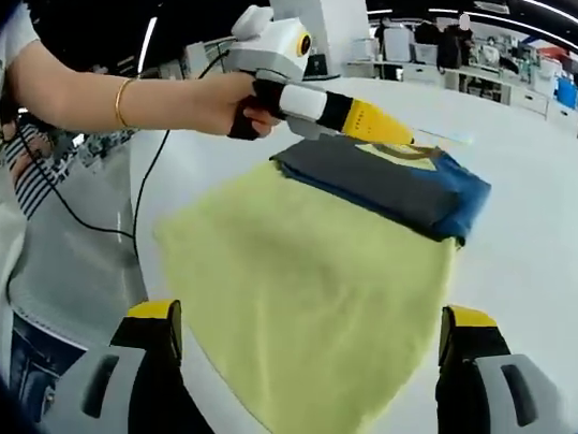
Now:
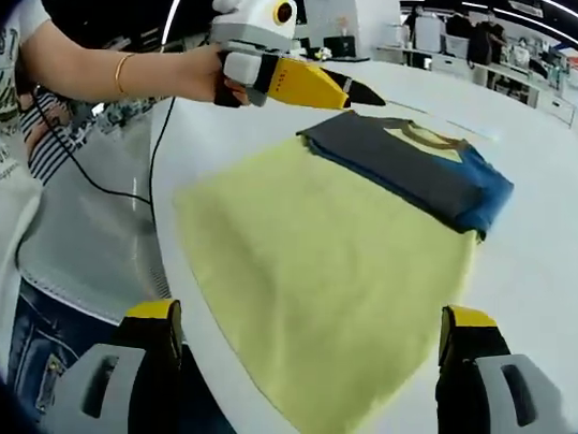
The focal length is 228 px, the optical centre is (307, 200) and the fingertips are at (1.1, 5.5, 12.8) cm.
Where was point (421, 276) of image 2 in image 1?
[401, 288]
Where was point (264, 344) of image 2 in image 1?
[250, 367]
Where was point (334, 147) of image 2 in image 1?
[306, 169]
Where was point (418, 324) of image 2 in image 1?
[404, 334]
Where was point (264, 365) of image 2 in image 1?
[253, 390]
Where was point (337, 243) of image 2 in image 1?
[314, 263]
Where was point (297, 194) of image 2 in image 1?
[273, 219]
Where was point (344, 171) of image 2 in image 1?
[317, 191]
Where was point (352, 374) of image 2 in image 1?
[341, 388]
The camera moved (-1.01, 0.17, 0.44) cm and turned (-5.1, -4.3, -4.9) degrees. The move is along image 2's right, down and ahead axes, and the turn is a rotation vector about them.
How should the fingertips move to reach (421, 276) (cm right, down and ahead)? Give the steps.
In image 1: (401, 288)
Lens distortion: too large to triangulate
Depth by eye ≈ 17.7 cm
Right of the camera ≈ 10.2 cm
Down from the camera ≈ 6.8 cm
From the fingertips = (right, down, depth) - fingertips = (10.2, 6.8, 17.7) - (1.1, 5.5, 12.8) = (9.1, 1.3, 4.9) cm
If I closed now, would that point be between the fingertips? no
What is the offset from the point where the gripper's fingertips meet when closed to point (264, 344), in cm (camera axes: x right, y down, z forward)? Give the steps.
In image 1: (250, 367)
Lens distortion: too large to triangulate
Depth by eye ≈ 15.3 cm
Right of the camera ≈ -3.4 cm
Down from the camera ≈ 11.5 cm
From the fingertips = (right, down, depth) - fingertips = (-3.4, 11.5, 15.3) - (1.1, 5.5, 12.8) = (-4.5, 6.0, 2.5) cm
If I closed now, would that point be between the fingertips? no
